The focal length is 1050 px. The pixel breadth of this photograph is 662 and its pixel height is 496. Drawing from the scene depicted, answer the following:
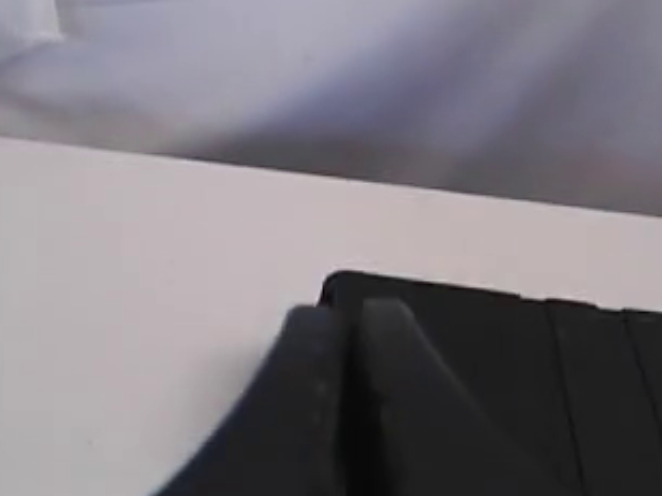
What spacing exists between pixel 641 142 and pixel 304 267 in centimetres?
40.9

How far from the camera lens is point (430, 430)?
0.088m

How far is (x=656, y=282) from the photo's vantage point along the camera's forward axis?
0.663m

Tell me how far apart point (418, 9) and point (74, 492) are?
503 mm

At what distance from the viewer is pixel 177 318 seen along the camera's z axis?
0.583 meters

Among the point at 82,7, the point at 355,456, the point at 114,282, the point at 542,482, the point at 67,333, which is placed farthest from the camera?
the point at 82,7

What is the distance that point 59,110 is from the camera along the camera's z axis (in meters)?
0.904

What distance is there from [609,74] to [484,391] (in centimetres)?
49.3

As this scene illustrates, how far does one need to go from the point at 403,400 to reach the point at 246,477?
0.018 meters

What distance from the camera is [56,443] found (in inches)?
19.48

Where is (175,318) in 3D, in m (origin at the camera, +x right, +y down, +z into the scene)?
(-0.085, 0.038, 0.583)

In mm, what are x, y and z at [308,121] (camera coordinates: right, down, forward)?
(-19, -107, 890)

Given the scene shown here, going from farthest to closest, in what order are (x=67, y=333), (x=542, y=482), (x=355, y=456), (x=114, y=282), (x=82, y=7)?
(x=82, y=7) > (x=114, y=282) > (x=67, y=333) > (x=355, y=456) > (x=542, y=482)

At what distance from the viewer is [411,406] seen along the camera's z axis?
0.093m

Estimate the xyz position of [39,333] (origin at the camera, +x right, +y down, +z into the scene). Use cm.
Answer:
(-15.1, 4.4, 56.1)

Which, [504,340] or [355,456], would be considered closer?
[355,456]

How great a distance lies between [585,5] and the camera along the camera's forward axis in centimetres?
84.2

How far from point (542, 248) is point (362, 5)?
0.271 metres

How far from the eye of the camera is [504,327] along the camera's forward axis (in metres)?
0.507

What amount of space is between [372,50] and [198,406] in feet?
1.377

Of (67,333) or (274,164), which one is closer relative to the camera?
(67,333)

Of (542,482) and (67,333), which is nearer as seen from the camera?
(542,482)

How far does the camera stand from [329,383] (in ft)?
0.317
